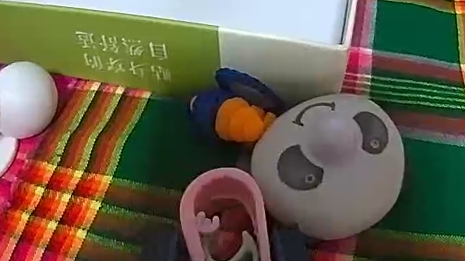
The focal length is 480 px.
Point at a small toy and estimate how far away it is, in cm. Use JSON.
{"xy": [329, 164], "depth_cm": 12.3}
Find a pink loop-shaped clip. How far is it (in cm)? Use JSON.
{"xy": [213, 188], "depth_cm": 12.1}
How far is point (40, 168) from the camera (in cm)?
14.9
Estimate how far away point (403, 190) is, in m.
0.137
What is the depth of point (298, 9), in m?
0.190
